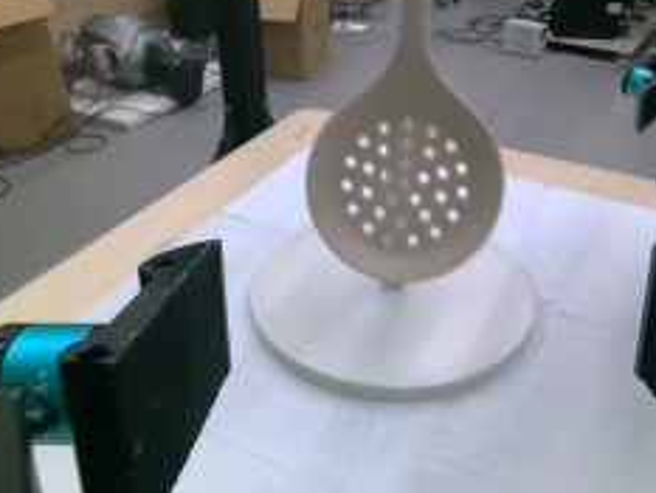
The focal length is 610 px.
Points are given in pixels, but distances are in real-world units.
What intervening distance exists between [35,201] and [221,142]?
0.681 meters

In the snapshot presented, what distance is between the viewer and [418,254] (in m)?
0.334

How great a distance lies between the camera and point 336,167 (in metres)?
0.329

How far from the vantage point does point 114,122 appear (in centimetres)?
226.6

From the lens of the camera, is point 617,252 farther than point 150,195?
No

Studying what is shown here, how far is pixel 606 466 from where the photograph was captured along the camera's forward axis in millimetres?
332

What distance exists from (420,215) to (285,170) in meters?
0.318

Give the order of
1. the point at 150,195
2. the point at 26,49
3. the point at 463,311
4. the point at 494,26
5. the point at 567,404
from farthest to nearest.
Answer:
1. the point at 494,26
2. the point at 26,49
3. the point at 150,195
4. the point at 463,311
5. the point at 567,404

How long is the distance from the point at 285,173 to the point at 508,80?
7.654 feet

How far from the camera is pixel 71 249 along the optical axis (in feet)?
5.444

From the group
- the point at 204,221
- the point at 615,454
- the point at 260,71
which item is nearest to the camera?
the point at 615,454

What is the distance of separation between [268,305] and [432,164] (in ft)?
0.558

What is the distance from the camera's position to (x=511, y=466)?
0.335m

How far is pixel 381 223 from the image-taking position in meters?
0.336

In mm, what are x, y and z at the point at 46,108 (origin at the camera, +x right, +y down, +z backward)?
(-951, -469, -2150)

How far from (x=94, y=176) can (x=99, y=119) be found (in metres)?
0.393

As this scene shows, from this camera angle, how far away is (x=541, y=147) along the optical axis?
213.8 centimetres

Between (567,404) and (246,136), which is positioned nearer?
(567,404)

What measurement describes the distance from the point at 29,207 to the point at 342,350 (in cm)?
168.7

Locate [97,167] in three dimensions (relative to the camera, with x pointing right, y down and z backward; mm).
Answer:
(-737, -253, -2026)

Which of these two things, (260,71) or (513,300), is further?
(260,71)

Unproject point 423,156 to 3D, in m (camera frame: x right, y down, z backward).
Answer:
(0.052, -0.048, -0.326)

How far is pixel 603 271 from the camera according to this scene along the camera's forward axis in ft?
1.577
